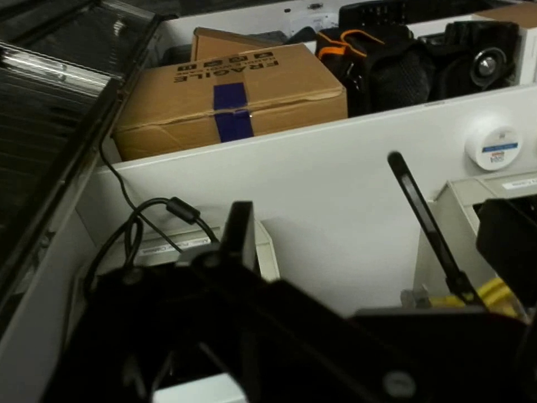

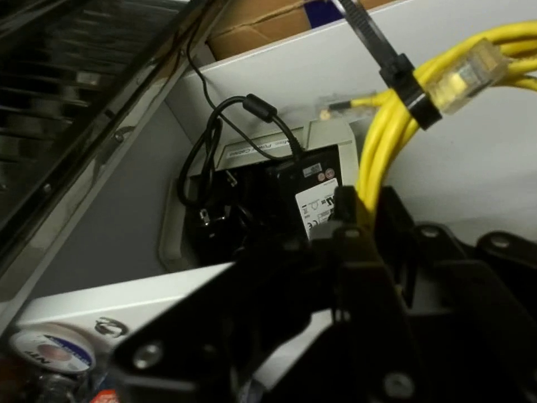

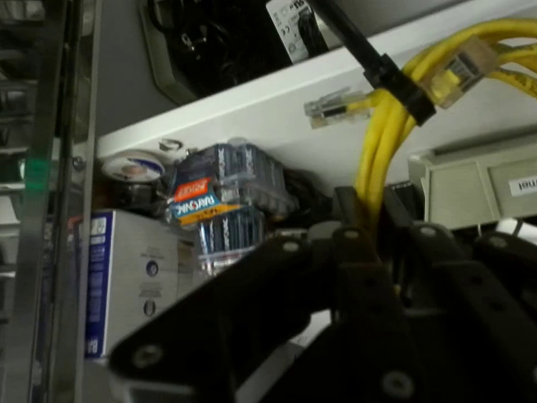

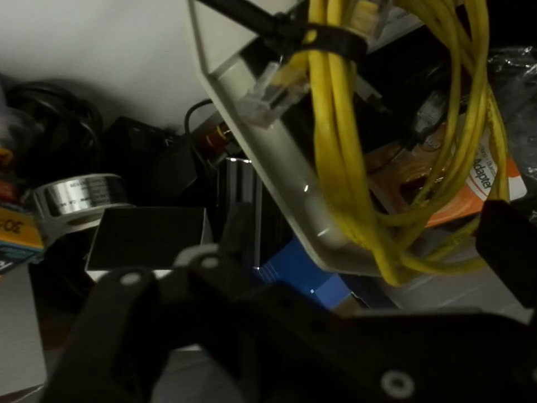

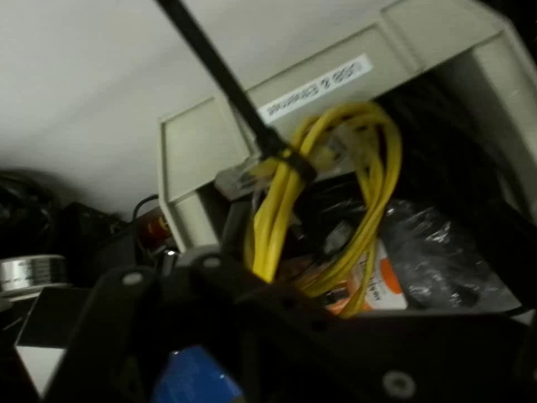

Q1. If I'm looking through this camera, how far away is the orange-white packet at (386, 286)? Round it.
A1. 12 in.

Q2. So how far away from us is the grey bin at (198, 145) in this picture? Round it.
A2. 10 in.

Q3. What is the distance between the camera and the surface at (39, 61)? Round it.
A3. 10 in.

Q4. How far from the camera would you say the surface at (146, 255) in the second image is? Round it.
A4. 17 in.

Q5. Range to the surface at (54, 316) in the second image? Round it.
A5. 10 in.

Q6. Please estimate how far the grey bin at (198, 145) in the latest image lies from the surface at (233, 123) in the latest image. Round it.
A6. 1 in.

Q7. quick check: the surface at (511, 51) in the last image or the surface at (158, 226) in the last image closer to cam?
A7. The surface at (511, 51) in the last image.

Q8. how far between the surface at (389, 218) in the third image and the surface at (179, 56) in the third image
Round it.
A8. 17 in.

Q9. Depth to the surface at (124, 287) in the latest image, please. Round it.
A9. 4 in.

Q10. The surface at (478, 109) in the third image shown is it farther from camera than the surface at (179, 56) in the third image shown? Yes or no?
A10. No.

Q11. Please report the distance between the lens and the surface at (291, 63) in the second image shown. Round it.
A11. 18 in.

